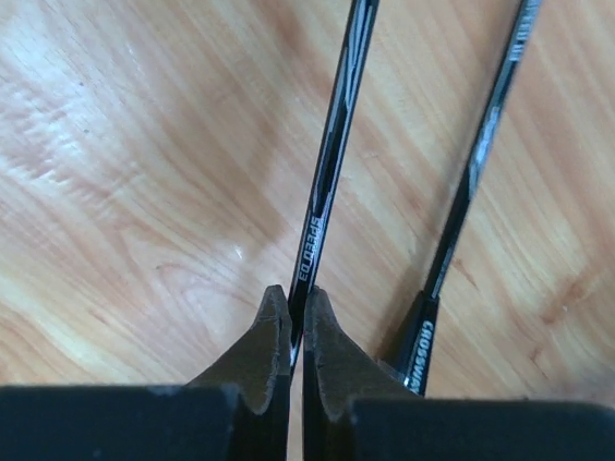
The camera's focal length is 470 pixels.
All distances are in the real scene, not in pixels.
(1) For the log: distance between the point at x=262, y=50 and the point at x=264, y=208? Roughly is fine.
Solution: Roughly 5 cm.
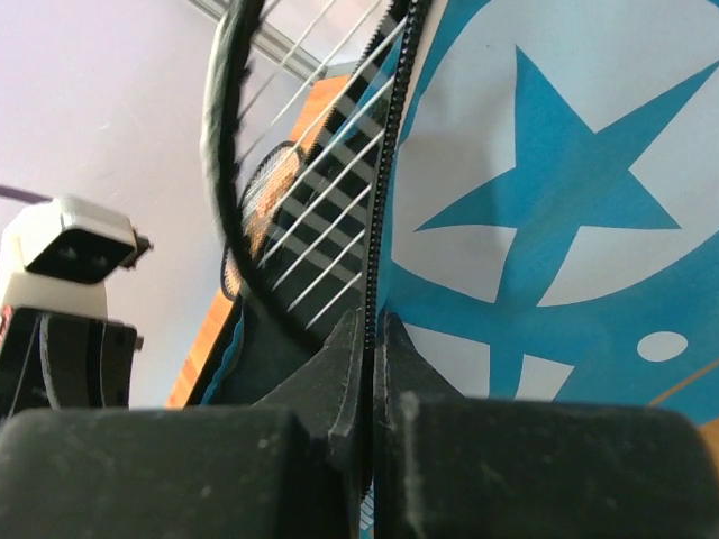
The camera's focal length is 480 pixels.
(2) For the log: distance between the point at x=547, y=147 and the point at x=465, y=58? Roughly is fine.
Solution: Roughly 4 cm.
